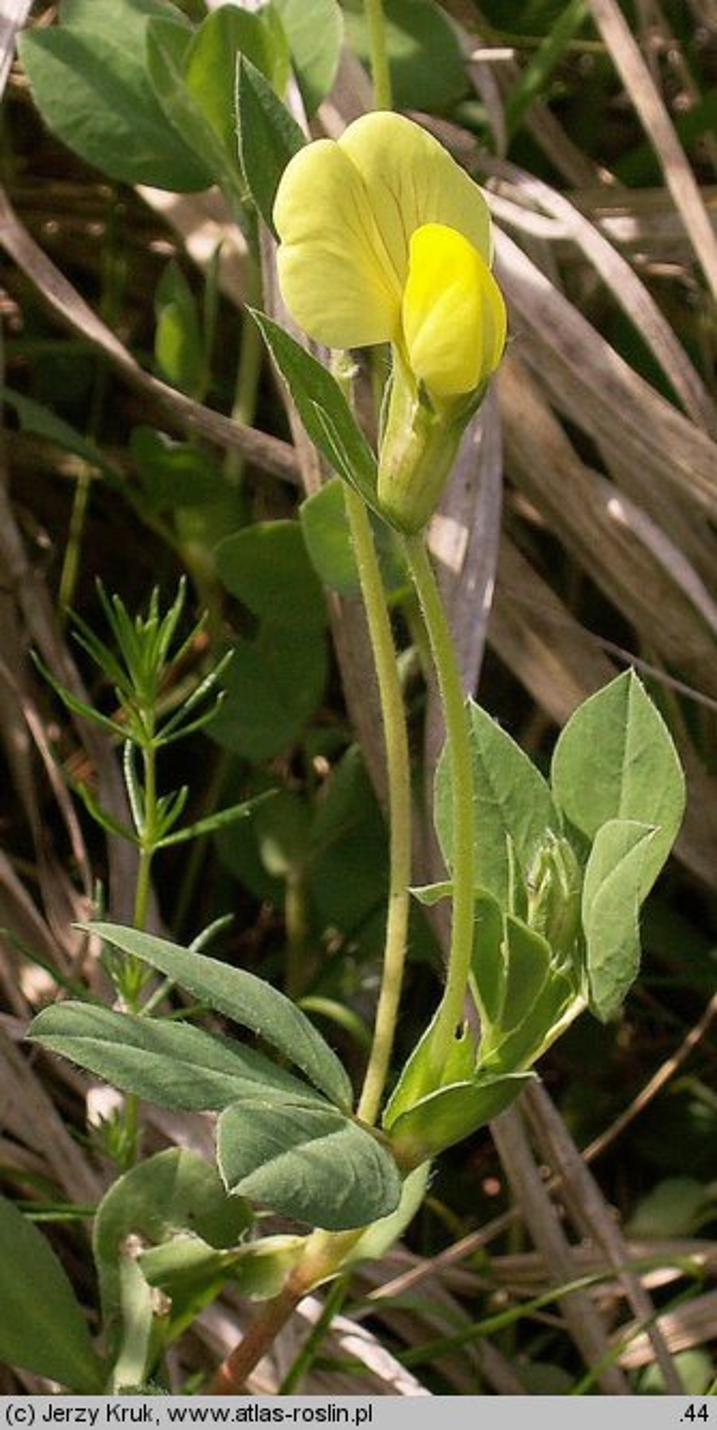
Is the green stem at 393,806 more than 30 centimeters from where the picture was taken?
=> no
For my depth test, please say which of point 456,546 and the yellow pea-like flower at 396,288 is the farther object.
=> point 456,546
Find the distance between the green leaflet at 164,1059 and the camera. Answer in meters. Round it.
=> 0.20 meters
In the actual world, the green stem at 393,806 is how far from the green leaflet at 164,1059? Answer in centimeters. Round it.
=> 3 centimeters
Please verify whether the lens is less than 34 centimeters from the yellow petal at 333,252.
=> yes
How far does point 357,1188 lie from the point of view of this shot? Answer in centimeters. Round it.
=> 20 centimeters
